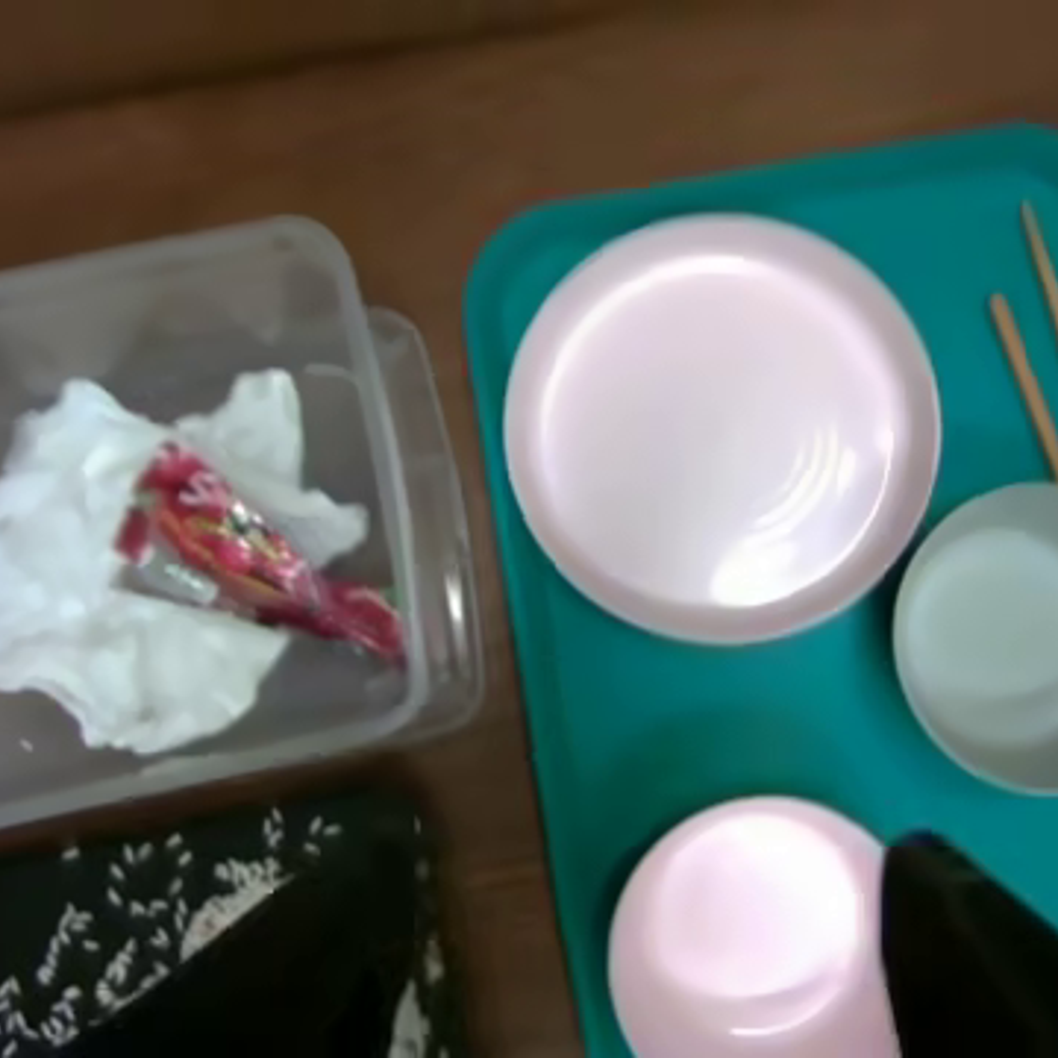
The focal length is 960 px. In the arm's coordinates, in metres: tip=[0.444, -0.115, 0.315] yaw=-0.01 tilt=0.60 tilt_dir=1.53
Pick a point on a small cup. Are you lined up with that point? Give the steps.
Small cup: at (1044, 627)
Spot straight below the gripper: (632, 712)
Gap right in the picture ≈ 0.179 m
Gap up in the picture ≈ 0.039 m
Picture right, in the arm's axes = (cos(yaw), sin(yaw)) = (cos(-0.01), sin(-0.01)) = (1.000, -0.010)
Picture up, in the arm's axes = (-sin(yaw), cos(yaw)) = (0.010, 1.000)
Move = gap right * picture right + gap up * picture up = 0.179 * (1.000, -0.010) + 0.039 * (0.010, 1.000) = (0.179, 0.037) m
Target = tip + move = (0.444, -0.115) + (0.179, 0.037) = (0.623, -0.078) m
Distance to move = sqrt(0.179^2 + 0.037^2) = 0.183 m
Lined up (within 0.02 m)? 0.183 >= 0.02, so no
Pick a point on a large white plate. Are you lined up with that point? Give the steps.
Large white plate: at (724, 436)
Spot straight below the gripper: (632, 712)
Gap right in the picture ≈ 0.039 m
Gap up in the picture ≈ 0.122 m
Picture right, in the arm's axes = (cos(yaw), sin(yaw)) = (cos(-0.01), sin(-0.01)) = (1.000, -0.010)
Picture up, in the arm's axes = (-sin(yaw), cos(yaw)) = (0.010, 1.000)
Move = gap right * picture right + gap up * picture up = 0.039 * (1.000, -0.010) + 0.122 * (0.010, 1.000) = (0.040, 0.122) m
Target = tip + move = (0.444, -0.115) + (0.040, 0.122) = (0.484, 0.007) m
Distance to move = sqrt(0.040^2 + 0.122^2) = 0.128 m
Lined up (within 0.02 m)? 0.128 >= 0.02, so no
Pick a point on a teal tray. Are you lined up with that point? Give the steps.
Teal tray: at (680, 724)
Spot straight below the gripper: (632, 712)
Gap right in the picture ≈ 0.021 m
Gap up in the picture ≈ -0.005 m
Picture right, in the arm's axes = (cos(yaw), sin(yaw)) = (cos(-0.01), sin(-0.01)) = (1.000, -0.010)
Picture up, in the arm's axes = (-sin(yaw), cos(yaw)) = (0.010, 1.000)
Move = gap right * picture right + gap up * picture up = 0.021 * (1.000, -0.010) + (-0.005) * (0.010, 1.000) = (0.021, -0.005) m
Target = tip + move = (0.444, -0.115) + (0.021, -0.005) = (0.465, -0.120) m
Distance to move = sqrt(0.021^2 + (-0.005)^2) = 0.022 m
Lined up (within 0.02 m)? 0.022 >= 0.02, so no
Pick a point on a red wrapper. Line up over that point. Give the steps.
Red wrapper: at (201, 545)
Spot straight below the gripper: (632, 712)
Gap right in the picture ≈ -0.169 m
Gap up in the picture ≈ 0.063 m
Picture right, in the arm's axes = (cos(yaw), sin(yaw)) = (cos(-0.01), sin(-0.01)) = (1.000, -0.010)
Picture up, in the arm's axes = (-sin(yaw), cos(yaw)) = (0.010, 1.000)
Move = gap right * picture right + gap up * picture up = -0.169 * (1.000, -0.010) + 0.063 * (0.010, 1.000) = (-0.168, 0.065) m
Target = tip + move = (0.444, -0.115) + (-0.168, 0.065) = (0.276, -0.050) m
Distance to move = sqrt((-0.168)^2 + 0.065^2) = 0.180 m
Lined up before moving (within 0.02 m)? 0.180 >= 0.02, so no
